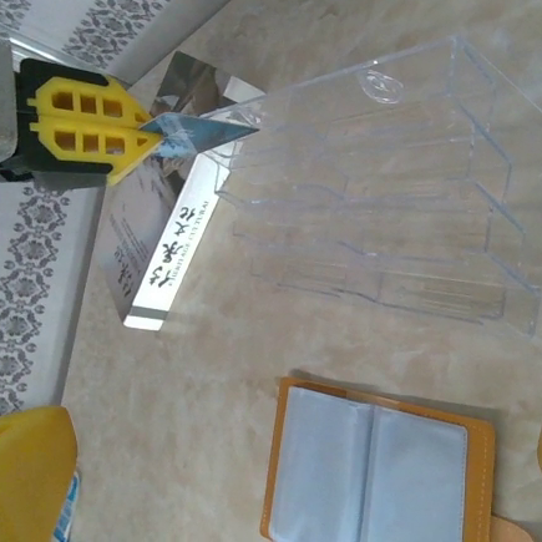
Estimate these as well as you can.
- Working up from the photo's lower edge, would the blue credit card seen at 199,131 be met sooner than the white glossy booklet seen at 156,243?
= no
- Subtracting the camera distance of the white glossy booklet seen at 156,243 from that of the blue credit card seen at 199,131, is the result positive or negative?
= negative
